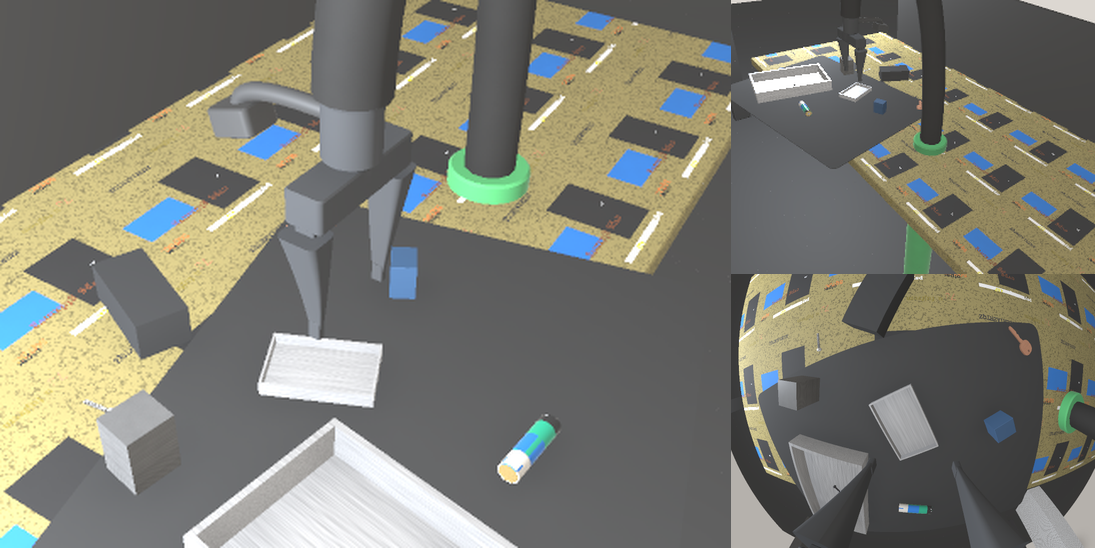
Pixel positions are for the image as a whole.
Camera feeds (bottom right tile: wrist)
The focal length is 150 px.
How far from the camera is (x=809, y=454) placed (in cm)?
23.5

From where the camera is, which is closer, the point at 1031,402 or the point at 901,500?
the point at 1031,402

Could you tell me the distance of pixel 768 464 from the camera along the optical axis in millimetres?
266

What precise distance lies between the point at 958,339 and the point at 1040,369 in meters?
0.154

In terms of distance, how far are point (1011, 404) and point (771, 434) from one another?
484 mm

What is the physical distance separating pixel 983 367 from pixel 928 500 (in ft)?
0.836

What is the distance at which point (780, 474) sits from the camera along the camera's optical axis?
271mm

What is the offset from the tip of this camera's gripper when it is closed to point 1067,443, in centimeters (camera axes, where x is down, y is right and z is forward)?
(2.7, 38.5, 7.7)

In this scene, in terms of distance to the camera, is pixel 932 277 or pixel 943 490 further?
pixel 943 490

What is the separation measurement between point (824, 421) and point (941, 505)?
274 mm

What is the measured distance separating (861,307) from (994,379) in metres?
0.198

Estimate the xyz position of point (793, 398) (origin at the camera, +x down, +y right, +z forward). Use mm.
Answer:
(-16, -153, 150)

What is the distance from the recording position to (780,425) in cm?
22.4

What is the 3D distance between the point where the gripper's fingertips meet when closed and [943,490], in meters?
0.150

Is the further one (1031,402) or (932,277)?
(1031,402)

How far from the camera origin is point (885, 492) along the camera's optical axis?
0.255 metres

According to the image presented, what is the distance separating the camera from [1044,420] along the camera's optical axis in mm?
208

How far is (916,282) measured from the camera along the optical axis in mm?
155

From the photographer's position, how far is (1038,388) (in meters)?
0.190

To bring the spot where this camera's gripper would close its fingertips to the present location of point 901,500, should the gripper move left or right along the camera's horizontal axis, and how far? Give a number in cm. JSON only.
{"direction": "left", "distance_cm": 2.3}

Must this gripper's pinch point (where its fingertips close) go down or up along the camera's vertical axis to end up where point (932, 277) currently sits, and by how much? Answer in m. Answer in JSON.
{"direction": "up", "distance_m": 0.242}

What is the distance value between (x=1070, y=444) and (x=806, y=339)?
24.08 inches

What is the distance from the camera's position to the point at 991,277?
144 millimetres

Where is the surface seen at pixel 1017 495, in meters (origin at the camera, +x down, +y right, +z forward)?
(0.206, 0.256, 0.262)

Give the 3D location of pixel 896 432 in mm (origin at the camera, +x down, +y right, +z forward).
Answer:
(31, -24, 214)
